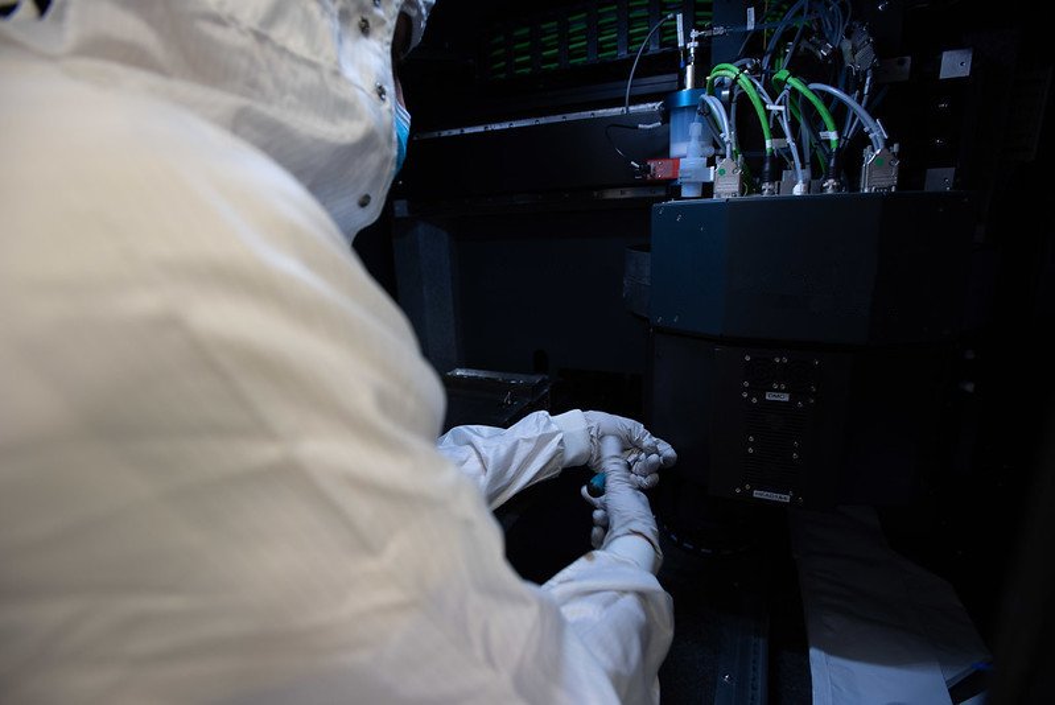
Measure the width of the white glove at pixel (x=619, y=502) from the image. -> About 8.2 centimetres
What is the depth value of the green tube at pixel (x=750, y=95)? -> About 98.8 centimetres
Along whichever side is longest, how long is the dark metal panel at pixel (x=814, y=268)? -> About 44.7 centimetres
When you look at this picture and think about how far things are from the camera, which would you say is nearer, the face mask at pixel (x=402, y=135) or the white cable at pixel (x=858, y=112)? -> The face mask
